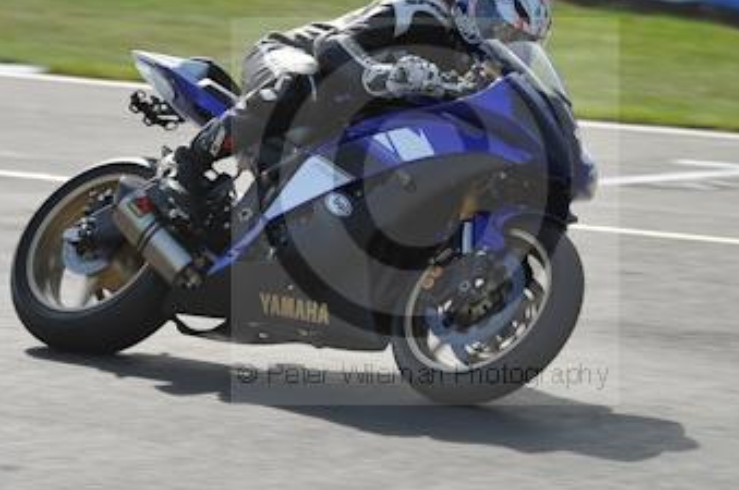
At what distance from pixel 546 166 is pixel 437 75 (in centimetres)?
53

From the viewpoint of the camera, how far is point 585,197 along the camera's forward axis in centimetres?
1516

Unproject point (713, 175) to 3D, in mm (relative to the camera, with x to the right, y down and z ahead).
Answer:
(2020, -409, 25896)

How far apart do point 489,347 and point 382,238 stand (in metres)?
0.57

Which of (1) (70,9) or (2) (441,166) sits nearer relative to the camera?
(2) (441,166)

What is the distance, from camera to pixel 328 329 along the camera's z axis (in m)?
15.6

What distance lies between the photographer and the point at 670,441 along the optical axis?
49.7 ft

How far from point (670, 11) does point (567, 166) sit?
21.2 metres

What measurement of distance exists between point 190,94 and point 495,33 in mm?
1947

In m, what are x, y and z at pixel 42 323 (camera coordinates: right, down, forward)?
(-1.24, 0.30, 16.72)

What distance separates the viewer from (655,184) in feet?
82.6

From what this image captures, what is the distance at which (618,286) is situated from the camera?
2005 centimetres

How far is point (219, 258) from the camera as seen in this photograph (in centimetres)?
1610

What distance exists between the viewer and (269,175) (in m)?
15.9

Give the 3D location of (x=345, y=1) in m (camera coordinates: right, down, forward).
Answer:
(-0.19, -1.98, 35.80)

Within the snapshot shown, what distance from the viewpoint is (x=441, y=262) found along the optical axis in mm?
15186

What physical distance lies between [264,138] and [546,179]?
53.5 inches

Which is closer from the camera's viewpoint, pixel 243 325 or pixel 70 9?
pixel 243 325

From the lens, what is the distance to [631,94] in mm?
31285

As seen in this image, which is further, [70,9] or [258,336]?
[70,9]

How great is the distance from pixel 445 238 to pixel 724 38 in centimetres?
1987
